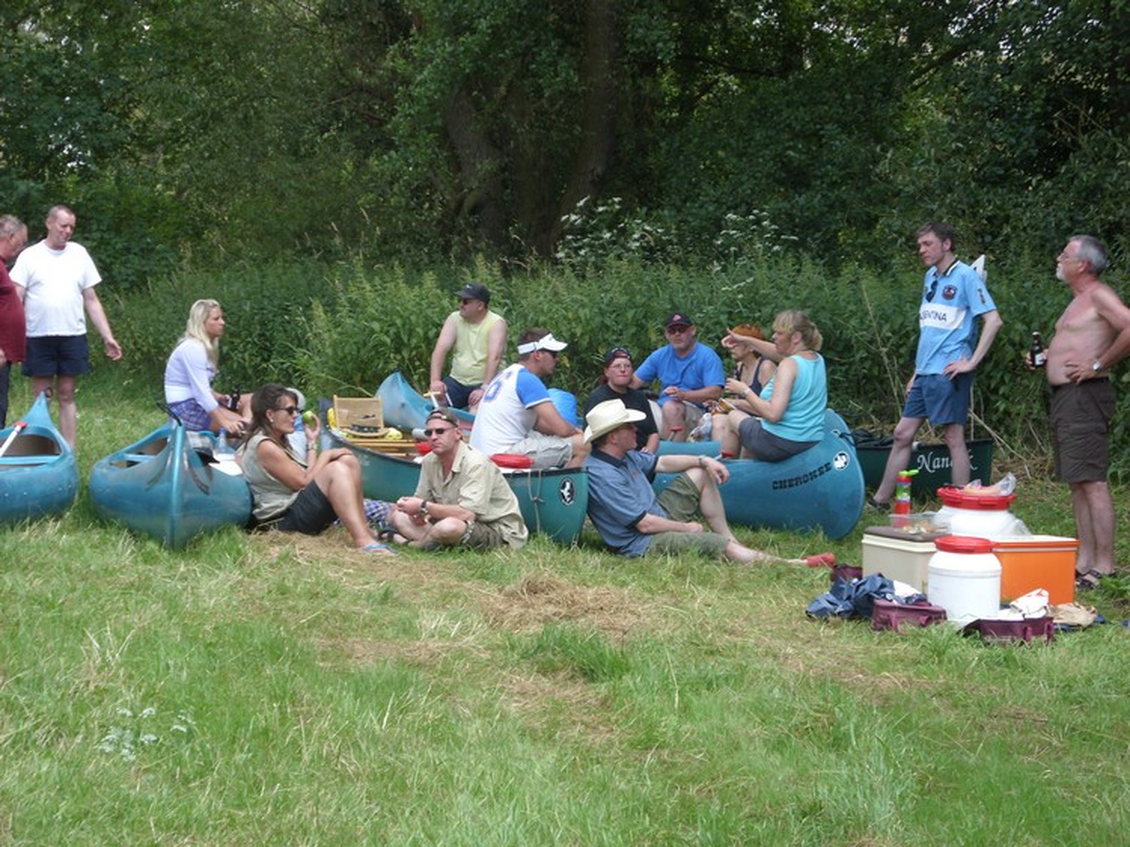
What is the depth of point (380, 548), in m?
17.212
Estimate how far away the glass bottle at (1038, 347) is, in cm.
1620.0
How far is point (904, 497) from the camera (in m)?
15.360
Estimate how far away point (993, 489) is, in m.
15.540
